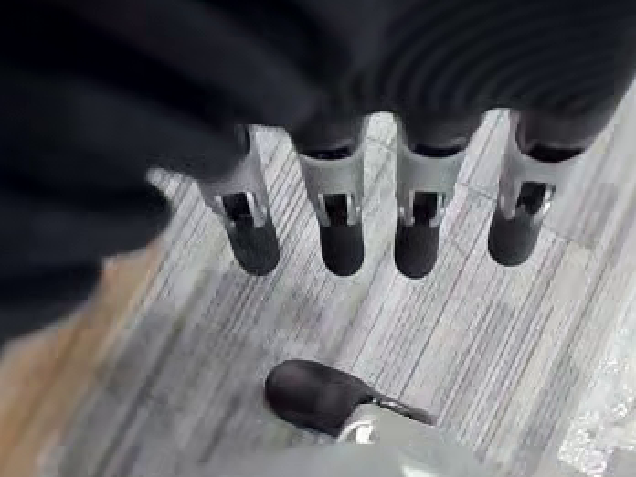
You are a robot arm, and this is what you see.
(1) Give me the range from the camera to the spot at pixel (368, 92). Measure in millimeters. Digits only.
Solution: 96
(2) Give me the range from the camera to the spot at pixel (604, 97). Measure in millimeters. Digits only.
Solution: 100
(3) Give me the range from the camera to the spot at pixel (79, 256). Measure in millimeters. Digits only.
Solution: 71
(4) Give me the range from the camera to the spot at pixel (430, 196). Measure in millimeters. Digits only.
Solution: 184
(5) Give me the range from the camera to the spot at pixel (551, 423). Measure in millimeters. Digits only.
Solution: 606
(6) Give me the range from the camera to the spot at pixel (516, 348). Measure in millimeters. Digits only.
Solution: 627
